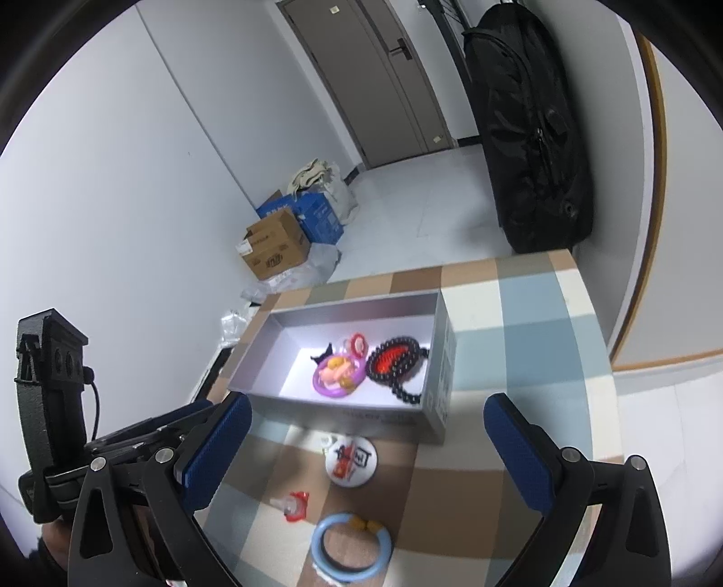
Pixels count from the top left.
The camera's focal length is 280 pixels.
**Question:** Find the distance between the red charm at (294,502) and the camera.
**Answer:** 170 millimetres from the camera.

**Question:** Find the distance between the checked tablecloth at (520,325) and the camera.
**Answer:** 215 millimetres from the camera.

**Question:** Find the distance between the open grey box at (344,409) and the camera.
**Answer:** 163 millimetres from the camera.

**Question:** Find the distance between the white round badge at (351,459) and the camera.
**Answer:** 189 millimetres from the camera.

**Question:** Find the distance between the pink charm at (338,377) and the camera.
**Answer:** 240 millimetres from the camera.

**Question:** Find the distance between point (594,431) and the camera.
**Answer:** 127 millimetres from the camera.

